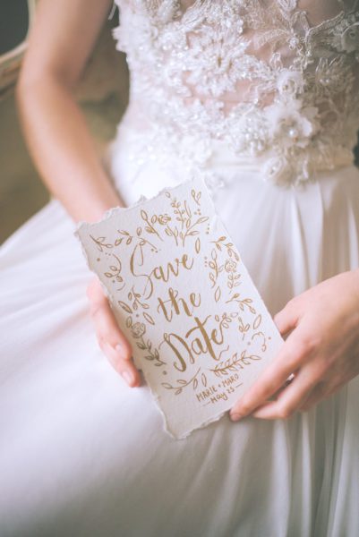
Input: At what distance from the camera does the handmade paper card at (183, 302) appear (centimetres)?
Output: ~50.0 centimetres.
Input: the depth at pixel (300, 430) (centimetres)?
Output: ~54.5 centimetres.
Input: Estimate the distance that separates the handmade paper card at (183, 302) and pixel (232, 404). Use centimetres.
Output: ~8.6 centimetres.
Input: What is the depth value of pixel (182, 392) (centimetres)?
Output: ~49.6 centimetres.
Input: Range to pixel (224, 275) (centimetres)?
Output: ~50.9 centimetres.
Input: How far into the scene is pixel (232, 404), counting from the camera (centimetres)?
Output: ~50.6 centimetres.
